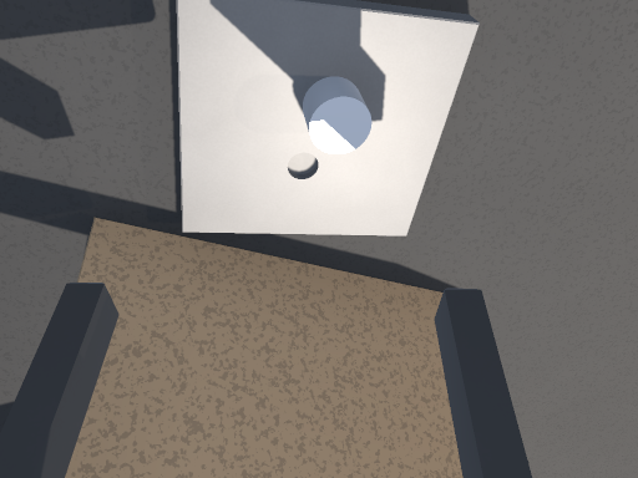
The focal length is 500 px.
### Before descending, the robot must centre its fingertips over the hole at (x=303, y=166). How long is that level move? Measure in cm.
about 1.6 centimetres

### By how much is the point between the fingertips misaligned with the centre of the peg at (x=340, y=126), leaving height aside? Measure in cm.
about 3.8 centimetres

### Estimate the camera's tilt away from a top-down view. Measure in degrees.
about 42 deg

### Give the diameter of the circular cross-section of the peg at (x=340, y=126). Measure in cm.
about 1.9 centimetres

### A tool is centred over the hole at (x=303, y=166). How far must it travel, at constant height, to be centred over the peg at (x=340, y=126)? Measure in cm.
about 2.4 centimetres

